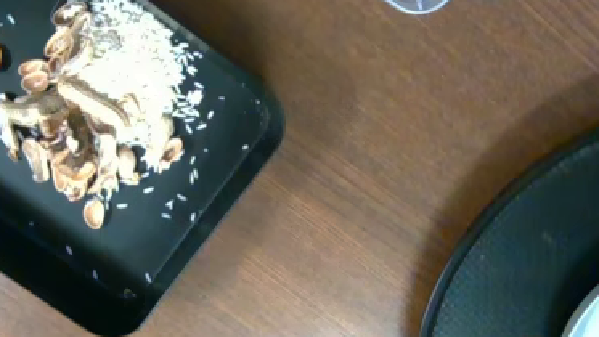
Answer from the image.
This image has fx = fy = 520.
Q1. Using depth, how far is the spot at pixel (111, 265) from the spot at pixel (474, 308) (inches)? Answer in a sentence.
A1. The distance of the spot at pixel (111, 265) from the spot at pixel (474, 308) is about 9.8 in.

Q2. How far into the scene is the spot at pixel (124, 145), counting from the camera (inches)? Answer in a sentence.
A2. The scene depth at the spot at pixel (124, 145) is 12.9 in.

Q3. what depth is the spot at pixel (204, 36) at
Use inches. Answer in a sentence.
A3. The spot at pixel (204, 36) sits 12.7 in from the camera.

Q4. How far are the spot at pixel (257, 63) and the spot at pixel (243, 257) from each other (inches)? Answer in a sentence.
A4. The spot at pixel (243, 257) lies at a distance from the spot at pixel (257, 63) of about 5.1 in.

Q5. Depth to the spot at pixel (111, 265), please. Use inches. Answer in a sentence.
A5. The estimated depth of the spot at pixel (111, 265) from the camera is 13.7 in.

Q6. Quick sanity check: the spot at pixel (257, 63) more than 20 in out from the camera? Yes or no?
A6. no

